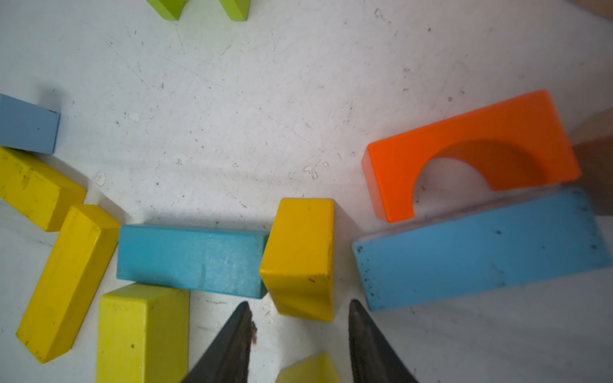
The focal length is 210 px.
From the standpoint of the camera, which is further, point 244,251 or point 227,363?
point 244,251

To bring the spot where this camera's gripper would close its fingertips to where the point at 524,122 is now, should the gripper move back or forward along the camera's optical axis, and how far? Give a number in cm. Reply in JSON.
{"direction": "back", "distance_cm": 2.3}

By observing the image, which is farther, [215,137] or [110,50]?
[110,50]

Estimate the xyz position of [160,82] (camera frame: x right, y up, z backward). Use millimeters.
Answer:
(-90, 66, -141)

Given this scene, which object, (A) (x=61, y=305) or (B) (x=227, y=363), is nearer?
(B) (x=227, y=363)

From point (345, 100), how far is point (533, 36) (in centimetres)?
8.6

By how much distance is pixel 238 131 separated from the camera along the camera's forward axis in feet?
0.415

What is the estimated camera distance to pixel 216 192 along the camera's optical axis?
12.8 centimetres

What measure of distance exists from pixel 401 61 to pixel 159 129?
0.147 meters

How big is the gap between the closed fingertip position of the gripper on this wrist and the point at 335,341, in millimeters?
31

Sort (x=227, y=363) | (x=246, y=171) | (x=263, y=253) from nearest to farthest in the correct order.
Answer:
(x=227, y=363)
(x=263, y=253)
(x=246, y=171)

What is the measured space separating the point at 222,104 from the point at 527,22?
0.511 ft

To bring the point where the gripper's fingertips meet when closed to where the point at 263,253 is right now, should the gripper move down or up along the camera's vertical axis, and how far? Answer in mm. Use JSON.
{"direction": "up", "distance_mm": 25}

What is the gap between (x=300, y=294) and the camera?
9.5 cm

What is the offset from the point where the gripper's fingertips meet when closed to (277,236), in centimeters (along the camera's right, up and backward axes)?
(-1.0, 3.1, -0.5)

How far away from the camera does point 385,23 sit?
0.111 m

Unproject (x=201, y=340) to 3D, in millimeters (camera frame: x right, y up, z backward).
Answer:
(-56, -81, -124)

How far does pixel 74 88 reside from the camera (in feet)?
0.517

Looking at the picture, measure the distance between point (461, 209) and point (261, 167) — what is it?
0.101 metres

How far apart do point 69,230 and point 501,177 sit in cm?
23.0

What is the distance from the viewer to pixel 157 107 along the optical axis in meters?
0.140

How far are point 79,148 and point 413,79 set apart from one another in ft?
0.722

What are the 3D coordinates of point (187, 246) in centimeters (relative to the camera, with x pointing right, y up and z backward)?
(-5.8, -2.7, -11.3)

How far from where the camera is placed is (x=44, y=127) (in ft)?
0.501

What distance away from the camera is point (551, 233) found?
80mm

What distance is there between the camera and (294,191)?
0.117 m

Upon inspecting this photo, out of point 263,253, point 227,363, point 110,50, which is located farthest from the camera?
point 110,50
